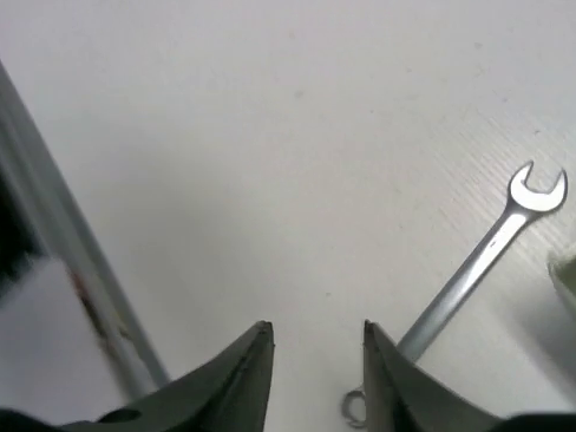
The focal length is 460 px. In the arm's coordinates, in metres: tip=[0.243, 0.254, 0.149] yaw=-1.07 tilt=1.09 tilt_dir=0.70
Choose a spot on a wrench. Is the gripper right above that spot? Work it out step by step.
Wrench: at (527, 205)
Going straight down, the gripper lands at: (407, 345)
Error right in the picture ~ 0.069 m
Error up in the picture ~ 0.076 m
Picture right, in the arm's axes = (cos(yaw), sin(yaw)) = (cos(-1.07), sin(-1.07)) = (0.480, -0.877)
Picture up, in the arm's axes = (-sin(yaw), cos(yaw)) = (0.877, 0.480)
Move = error right * picture right + error up * picture up = 0.069 * (0.480, -0.877) + 0.076 * (0.877, 0.480) = (0.100, -0.024) m
New position = tip + move = (0.243, 0.254) + (0.100, -0.024) = (0.343, 0.230) m
Distance to move = sqrt(0.100**2 + (-0.024)**2) = 0.103 m
Lined up (within 0.02 m)? 0.103 >= 0.02, so no
